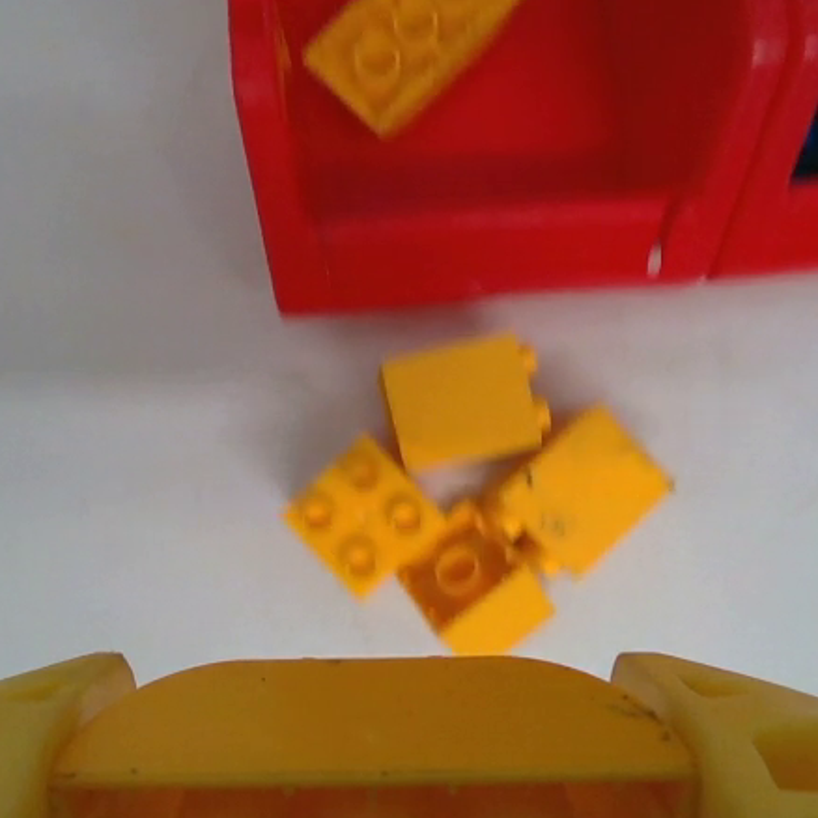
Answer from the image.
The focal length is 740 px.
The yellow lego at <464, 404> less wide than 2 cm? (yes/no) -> no
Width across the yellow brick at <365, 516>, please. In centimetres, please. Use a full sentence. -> The yellow brick at <365, 516> measures 3.1 cm across.
